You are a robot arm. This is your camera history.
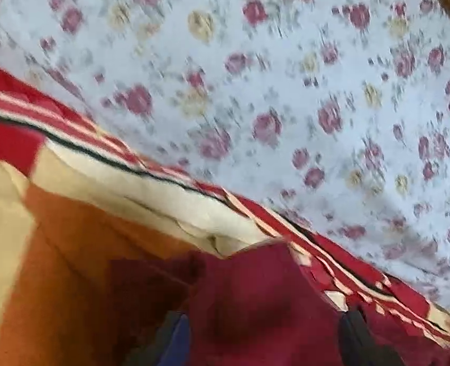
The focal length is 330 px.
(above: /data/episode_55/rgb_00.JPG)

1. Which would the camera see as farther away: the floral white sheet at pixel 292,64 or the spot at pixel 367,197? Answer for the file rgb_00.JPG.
spot at pixel 367,197
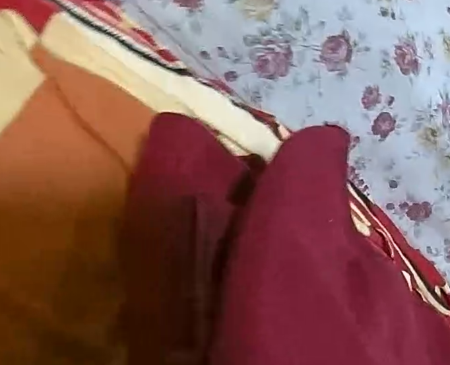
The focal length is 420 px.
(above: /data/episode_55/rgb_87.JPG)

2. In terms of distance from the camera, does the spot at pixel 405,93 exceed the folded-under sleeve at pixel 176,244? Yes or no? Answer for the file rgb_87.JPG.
Yes
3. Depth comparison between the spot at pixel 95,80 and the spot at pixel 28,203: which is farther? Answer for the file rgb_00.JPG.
spot at pixel 95,80
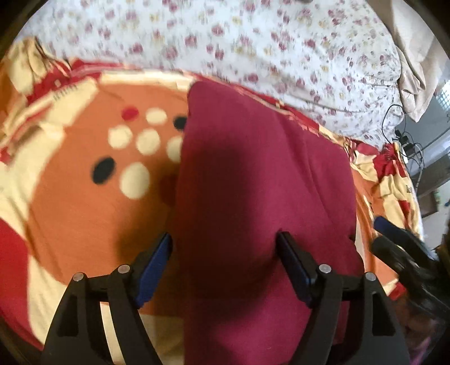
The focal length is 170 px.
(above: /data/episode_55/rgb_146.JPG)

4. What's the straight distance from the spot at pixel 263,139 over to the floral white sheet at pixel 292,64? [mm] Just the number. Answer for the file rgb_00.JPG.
73
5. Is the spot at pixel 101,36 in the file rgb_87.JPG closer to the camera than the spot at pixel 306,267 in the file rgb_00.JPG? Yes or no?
Yes
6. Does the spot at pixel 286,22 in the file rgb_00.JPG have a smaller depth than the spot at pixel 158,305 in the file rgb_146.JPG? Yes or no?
No
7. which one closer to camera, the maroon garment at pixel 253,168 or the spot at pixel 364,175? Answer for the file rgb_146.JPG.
maroon garment at pixel 253,168
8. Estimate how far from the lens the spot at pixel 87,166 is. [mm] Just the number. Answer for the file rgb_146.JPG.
138
